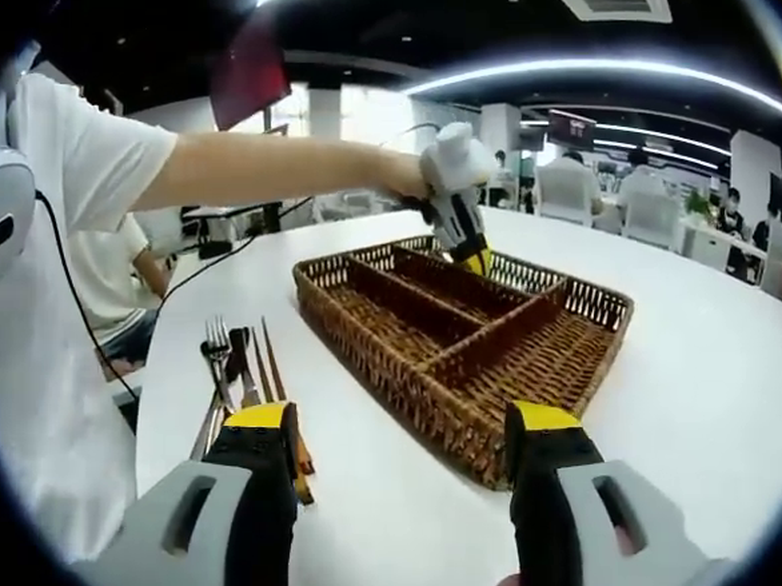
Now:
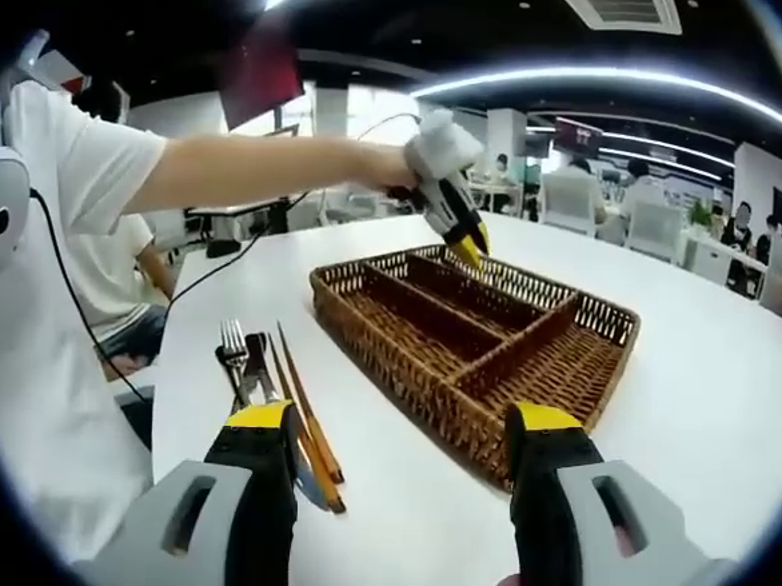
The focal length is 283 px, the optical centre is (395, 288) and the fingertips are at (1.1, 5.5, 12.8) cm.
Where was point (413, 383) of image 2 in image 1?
[386, 371]
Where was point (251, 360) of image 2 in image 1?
[233, 353]
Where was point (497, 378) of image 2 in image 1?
[478, 366]
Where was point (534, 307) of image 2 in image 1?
[521, 293]
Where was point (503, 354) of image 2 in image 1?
[482, 340]
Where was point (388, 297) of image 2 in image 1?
[372, 288]
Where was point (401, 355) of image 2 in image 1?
[373, 343]
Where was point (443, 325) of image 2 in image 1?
[424, 313]
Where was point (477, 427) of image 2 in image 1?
[450, 416]
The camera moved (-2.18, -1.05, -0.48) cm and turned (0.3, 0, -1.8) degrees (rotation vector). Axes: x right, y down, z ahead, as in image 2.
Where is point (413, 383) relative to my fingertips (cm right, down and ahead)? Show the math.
Match in image 1: (386, 371)
Lens distortion: small
Without the rotation = (386, 371) rotated by (-0.3, 0, 1.8) degrees = (383, 372)
Parallax in x = 383 - 413 = -30 px
Pixels from centre = 383 - 395 = -12 px
Depth = (focal length · move right - pixels from centre · move ahead) / parallax = (283 · (-2.18) - (-12) · (-0.48)) / (-30) = (-616.94 - 5.76) / (-30) = -622.7 / (-30) = 20.8 cm
Right of the camera ≈ 1.4 cm
Down from the camera ≈ 7.3 cm
From the fingertips = (right, down, depth) - fingertips = (1.4, 7.3, 20.8) - (1.1, 5.5, 12.8) = (0.3, 1.8, 8.0) cm
Between the fingers? no
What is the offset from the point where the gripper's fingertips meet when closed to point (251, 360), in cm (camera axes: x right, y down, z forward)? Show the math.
Match in image 1: (233, 353)
Lens distortion: too large to triangulate
Estimated depth ≈ 26.3 cm
Right of the camera ≈ -15.2 cm
Down from the camera ≈ 7.6 cm
From the fingertips = (right, down, depth) - fingertips = (-15.2, 7.6, 26.3) - (1.1, 5.5, 12.8) = (-16.3, 2.1, 13.5) cm
Between the fingers? no
